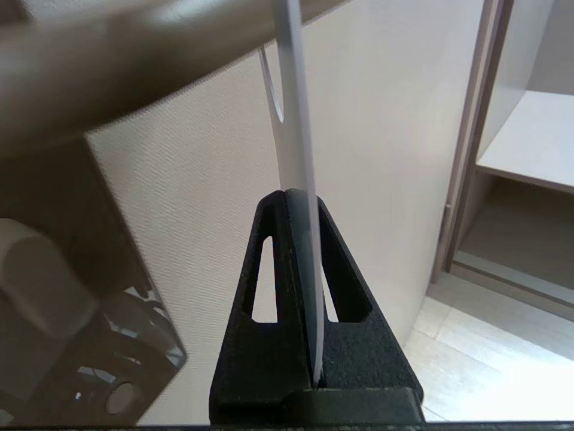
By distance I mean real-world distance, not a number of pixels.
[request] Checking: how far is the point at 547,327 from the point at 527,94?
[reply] 673mm or so.
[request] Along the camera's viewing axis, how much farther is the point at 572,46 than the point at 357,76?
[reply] Close to 745mm.
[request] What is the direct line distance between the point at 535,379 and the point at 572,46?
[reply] Somewhere around 902mm.
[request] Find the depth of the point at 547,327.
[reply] 1084mm, roughly.
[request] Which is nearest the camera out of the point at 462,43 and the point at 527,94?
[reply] The point at 462,43 is nearer the lens.
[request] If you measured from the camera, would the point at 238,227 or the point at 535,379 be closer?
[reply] I'd say the point at 238,227.
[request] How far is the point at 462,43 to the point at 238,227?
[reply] Straight line: 608mm.
